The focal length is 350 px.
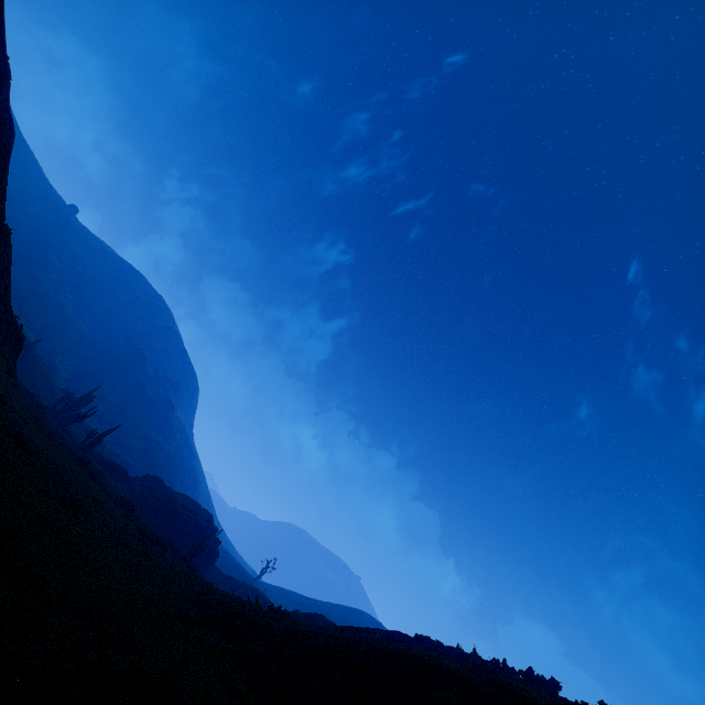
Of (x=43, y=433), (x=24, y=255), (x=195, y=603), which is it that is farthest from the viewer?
(x=24, y=255)

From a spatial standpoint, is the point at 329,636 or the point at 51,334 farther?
the point at 51,334

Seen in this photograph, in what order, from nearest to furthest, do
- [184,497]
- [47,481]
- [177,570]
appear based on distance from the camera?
[47,481]
[177,570]
[184,497]

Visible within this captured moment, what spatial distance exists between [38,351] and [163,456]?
31.5 m

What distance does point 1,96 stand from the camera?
13.1 metres

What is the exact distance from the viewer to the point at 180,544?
133 feet

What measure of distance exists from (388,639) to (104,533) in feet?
35.7

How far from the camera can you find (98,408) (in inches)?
2778

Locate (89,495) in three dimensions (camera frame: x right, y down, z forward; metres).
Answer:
(-10.75, 5.84, 14.42)

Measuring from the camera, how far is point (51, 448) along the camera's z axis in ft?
51.9

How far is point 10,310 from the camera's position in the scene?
18.9 metres

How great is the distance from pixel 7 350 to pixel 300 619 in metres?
24.5

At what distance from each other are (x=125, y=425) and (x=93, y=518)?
7438 centimetres

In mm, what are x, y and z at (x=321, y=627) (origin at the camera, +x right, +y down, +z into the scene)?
(-1344, 11762, 15086)

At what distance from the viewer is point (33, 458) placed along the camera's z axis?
10.6m

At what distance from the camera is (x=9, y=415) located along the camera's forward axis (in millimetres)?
12953

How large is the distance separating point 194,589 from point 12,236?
101 meters

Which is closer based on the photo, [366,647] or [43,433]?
[366,647]

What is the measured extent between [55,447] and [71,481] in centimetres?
635

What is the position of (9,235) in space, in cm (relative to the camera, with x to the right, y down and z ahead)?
(-1828, -625, 1878)

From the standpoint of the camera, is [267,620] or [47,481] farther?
[267,620]

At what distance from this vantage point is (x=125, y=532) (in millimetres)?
13859

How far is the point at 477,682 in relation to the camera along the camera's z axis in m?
7.61
